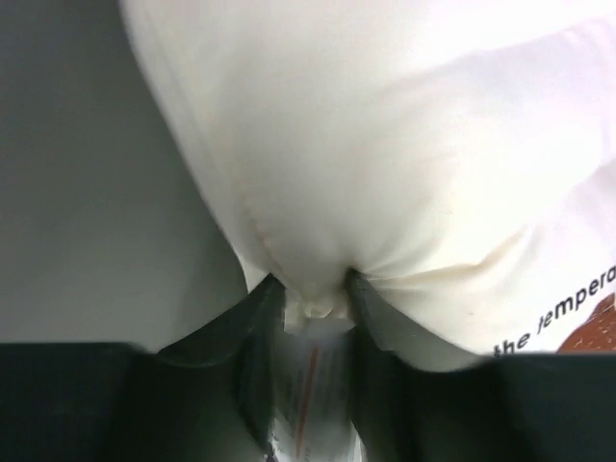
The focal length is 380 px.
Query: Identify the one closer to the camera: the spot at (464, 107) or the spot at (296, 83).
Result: spot at (296, 83)
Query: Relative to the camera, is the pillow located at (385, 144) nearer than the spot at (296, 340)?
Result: No
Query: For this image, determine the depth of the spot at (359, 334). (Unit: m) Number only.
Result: 0.097
